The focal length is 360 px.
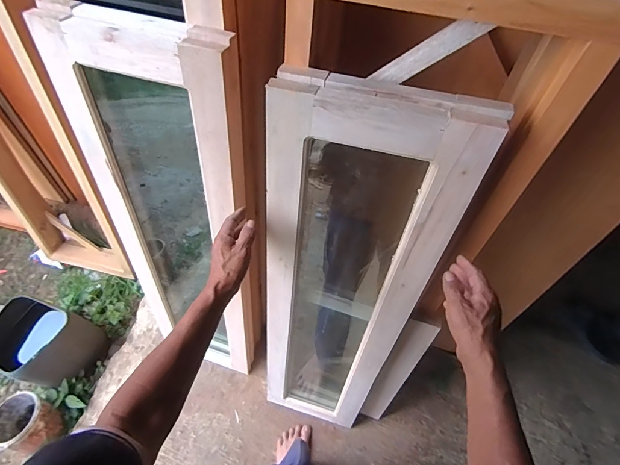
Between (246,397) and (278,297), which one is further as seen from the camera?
(246,397)

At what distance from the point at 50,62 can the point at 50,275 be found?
4.803 ft

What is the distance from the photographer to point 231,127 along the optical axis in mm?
614

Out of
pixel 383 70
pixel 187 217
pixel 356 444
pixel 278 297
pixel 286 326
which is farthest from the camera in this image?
pixel 187 217

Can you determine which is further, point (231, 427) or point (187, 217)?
point (187, 217)

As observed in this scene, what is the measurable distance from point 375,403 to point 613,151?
92.6cm

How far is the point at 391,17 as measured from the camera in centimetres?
62.0

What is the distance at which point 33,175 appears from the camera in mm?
1615

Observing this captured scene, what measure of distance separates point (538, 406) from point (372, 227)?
0.984m

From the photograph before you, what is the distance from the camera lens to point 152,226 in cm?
225.3

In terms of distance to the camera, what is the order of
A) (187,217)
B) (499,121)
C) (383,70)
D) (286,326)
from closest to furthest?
(499,121)
(383,70)
(286,326)
(187,217)

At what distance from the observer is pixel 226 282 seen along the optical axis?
1.810ft

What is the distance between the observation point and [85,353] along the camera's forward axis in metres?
1.406

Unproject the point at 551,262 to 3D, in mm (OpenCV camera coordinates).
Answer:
(581, 74, 901)

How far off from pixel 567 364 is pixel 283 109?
153.6cm

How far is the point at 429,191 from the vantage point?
54.7 centimetres

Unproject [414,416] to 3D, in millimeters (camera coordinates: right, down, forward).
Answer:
(379, 673, 1335)

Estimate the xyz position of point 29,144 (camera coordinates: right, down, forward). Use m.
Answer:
(-1.258, -0.392, 1.541)

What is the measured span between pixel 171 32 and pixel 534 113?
0.536 m

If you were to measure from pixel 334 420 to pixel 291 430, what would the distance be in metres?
0.164

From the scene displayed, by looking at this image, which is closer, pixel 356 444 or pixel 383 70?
pixel 383 70

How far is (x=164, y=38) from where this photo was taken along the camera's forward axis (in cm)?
53.4

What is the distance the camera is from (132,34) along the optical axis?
0.554 meters
